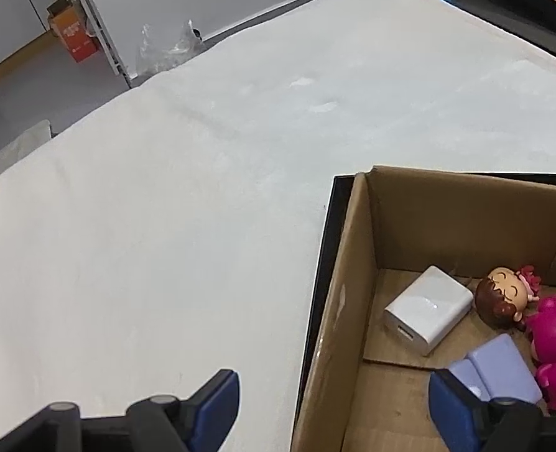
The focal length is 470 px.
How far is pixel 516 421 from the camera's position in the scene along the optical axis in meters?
0.078

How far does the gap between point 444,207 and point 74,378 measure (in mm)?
308

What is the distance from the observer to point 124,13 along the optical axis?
1.312 meters

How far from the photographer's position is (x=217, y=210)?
0.410 meters

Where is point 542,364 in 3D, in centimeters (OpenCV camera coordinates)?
(14.8, 7.6, 22.1)

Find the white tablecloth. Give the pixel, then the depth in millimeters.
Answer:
[123, 227], 432 millimeters

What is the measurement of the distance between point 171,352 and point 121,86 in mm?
1500

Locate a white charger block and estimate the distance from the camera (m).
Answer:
[428, 311], 0.260 m

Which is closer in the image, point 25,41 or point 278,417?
point 278,417

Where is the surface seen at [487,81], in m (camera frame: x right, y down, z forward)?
(0.212, -0.155, 0.430)

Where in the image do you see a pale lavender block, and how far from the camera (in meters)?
(502, 373), 0.209 meters

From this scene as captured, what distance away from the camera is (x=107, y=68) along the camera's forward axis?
1748mm

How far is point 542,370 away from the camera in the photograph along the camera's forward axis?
217 millimetres

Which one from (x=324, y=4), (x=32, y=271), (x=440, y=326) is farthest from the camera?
(x=324, y=4)

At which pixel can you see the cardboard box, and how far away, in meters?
(465, 215), 0.249 meters

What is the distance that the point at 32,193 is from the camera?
0.523 m

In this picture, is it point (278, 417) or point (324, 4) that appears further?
point (324, 4)

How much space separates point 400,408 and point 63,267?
339 millimetres

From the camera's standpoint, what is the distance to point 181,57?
135.6 centimetres

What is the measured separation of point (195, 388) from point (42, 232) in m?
0.282

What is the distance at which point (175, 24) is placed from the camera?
1.376 m
